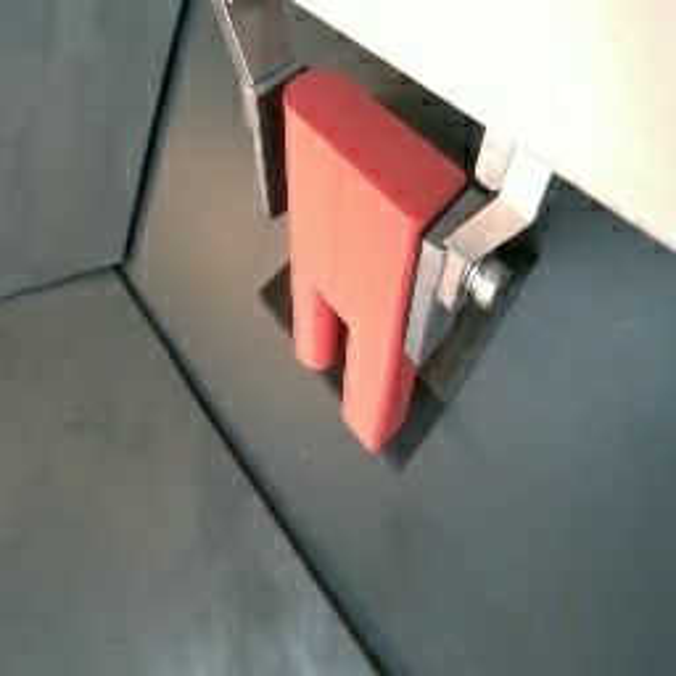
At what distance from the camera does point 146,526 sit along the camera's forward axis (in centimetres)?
32.4

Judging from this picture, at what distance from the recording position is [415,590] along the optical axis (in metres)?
0.270

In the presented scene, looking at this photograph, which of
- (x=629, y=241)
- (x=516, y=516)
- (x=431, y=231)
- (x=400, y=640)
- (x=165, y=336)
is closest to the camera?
(x=431, y=231)

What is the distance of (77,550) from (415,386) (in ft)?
0.926

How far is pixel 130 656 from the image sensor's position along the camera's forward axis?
29.6 centimetres

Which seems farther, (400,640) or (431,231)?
(400,640)

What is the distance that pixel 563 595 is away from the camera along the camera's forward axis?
0.220m

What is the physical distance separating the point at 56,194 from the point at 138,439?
0.181 m

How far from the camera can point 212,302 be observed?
13.44 inches

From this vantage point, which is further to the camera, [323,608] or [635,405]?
[323,608]

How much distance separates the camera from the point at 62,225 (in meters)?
0.376

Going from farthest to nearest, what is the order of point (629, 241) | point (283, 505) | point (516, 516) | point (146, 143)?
1. point (146, 143)
2. point (283, 505)
3. point (516, 516)
4. point (629, 241)

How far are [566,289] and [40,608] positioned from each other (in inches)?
15.47

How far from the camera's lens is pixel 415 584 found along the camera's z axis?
27.0 centimetres

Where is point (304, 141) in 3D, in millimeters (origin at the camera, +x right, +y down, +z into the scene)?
(-8, -46, 127)

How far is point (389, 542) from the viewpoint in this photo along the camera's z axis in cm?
27.7

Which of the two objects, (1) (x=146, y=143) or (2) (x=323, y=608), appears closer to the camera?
(2) (x=323, y=608)

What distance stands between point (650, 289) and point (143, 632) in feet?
1.160

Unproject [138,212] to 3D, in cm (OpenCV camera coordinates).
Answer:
(-17.8, -8.7, 38.1)

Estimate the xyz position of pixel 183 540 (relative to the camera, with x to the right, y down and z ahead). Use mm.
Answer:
(-114, 118, 319)

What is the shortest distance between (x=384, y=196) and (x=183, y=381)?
0.979 ft

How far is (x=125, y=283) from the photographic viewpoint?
40.3cm

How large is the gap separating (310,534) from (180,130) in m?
0.264
